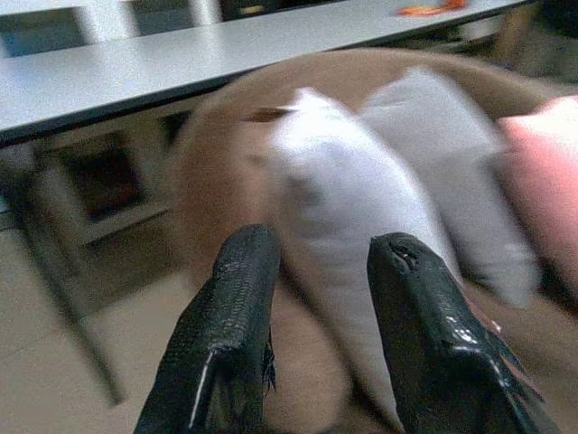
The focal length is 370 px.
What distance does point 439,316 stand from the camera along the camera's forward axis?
65mm

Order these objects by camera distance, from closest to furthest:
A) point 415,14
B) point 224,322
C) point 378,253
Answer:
point 224,322, point 378,253, point 415,14

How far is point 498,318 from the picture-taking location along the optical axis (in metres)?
0.57

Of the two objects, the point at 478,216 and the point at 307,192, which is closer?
the point at 307,192

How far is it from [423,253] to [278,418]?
0.37m

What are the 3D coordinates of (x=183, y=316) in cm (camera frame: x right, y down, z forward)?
(-2.0, 1.8, 6.8)

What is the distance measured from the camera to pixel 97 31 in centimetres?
103.6

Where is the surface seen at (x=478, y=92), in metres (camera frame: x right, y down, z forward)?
(0.410, -0.274, 0.815)

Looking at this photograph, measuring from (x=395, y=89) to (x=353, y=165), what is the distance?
351mm

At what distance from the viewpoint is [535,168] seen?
50.7 cm

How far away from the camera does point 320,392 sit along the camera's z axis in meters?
0.39

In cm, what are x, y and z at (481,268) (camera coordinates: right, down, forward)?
(30.2, 8.4, 59.0)

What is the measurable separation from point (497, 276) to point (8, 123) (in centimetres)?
76.3

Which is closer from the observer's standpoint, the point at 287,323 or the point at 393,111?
the point at 287,323

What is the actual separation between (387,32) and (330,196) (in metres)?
0.72

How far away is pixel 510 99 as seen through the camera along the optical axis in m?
0.80

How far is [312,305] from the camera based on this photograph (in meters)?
0.41

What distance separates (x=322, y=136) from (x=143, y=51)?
2.411 feet

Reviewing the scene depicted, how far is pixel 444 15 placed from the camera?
1.03m

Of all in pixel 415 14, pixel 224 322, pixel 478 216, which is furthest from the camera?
pixel 415 14

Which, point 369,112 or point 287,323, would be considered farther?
point 369,112

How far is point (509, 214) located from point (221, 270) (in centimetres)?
61.1

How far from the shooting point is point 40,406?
86.6cm
